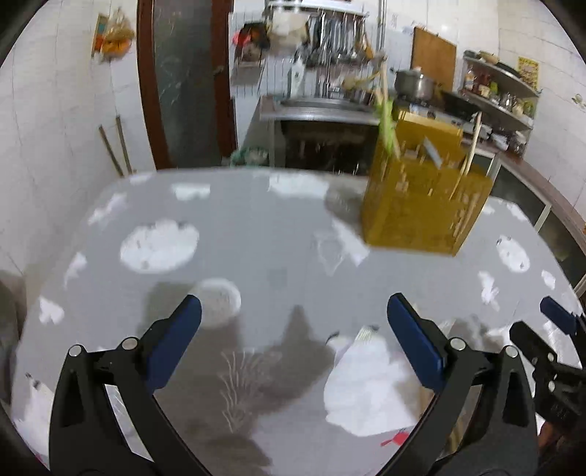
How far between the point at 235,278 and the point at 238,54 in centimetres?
132.3

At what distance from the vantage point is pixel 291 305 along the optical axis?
0.217 metres

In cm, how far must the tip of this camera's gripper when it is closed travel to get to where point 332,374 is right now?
9.8

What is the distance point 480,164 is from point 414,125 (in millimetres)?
1362

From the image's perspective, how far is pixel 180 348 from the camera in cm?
7.9

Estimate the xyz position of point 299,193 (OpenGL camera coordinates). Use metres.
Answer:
(0.010, 0.065, -0.357)

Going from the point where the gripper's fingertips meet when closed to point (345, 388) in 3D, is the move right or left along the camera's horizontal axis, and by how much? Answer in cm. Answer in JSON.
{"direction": "right", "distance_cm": 4.5}

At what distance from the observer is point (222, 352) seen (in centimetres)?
17.6

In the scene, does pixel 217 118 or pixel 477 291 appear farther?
pixel 217 118

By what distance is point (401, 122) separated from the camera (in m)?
0.236

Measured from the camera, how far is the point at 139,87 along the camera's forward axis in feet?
3.302

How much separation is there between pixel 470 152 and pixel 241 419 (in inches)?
16.08

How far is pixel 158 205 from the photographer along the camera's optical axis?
32.5cm

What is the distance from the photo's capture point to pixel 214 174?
15.66 inches

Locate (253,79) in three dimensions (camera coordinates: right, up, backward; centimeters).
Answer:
(-23.9, 94.9, -114.1)

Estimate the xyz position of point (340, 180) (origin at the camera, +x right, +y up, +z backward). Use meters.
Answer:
(0.084, 0.094, -0.388)

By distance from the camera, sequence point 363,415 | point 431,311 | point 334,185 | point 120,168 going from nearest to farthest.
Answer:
point 363,415 → point 431,311 → point 334,185 → point 120,168

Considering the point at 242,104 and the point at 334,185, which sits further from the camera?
the point at 242,104

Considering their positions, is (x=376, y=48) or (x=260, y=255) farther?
(x=376, y=48)

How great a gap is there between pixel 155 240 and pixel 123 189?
201 mm

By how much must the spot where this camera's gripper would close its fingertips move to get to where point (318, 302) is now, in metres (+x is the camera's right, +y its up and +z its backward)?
(0.026, -0.034, -0.090)

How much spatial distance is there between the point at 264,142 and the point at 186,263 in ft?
4.483

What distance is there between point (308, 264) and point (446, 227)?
0.613 feet

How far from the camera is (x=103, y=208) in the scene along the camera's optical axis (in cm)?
31.1

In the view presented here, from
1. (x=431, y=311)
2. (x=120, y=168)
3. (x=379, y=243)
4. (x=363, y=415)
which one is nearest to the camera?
(x=363, y=415)

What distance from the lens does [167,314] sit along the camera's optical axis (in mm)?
196

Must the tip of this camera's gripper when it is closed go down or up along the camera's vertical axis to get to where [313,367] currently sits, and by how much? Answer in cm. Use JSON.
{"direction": "down", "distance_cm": 8.1}
